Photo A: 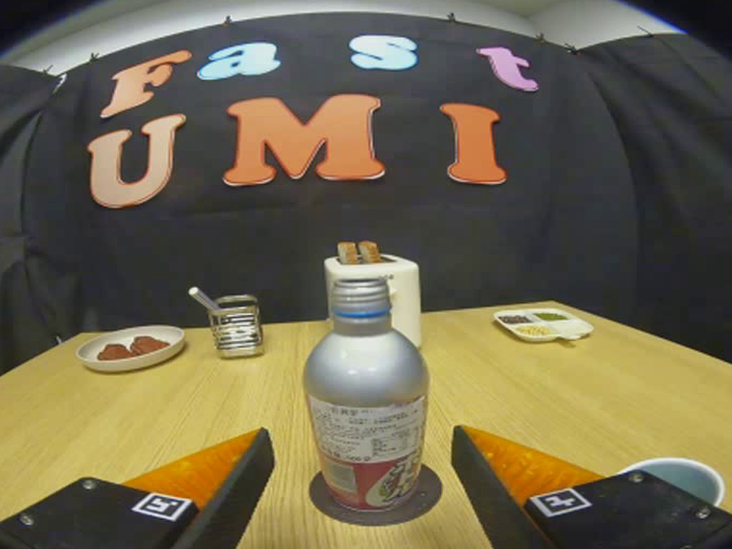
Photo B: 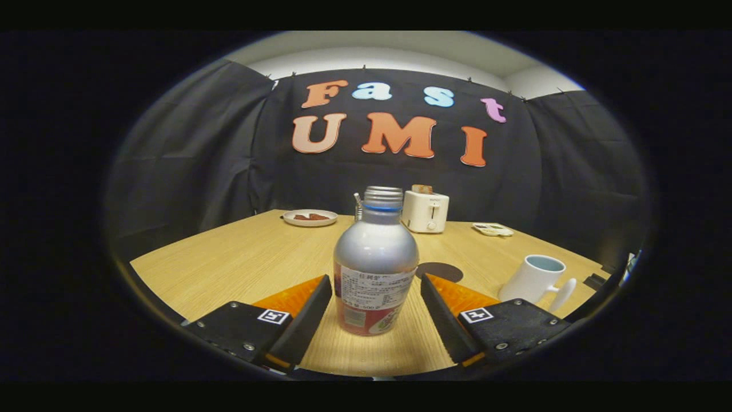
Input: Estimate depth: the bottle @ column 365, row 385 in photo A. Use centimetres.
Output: around 16.3 centimeters
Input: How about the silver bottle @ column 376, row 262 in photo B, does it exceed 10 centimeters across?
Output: no
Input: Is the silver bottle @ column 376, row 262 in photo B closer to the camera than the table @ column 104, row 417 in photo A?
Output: yes
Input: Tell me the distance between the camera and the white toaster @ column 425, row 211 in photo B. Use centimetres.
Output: around 58.8 centimeters
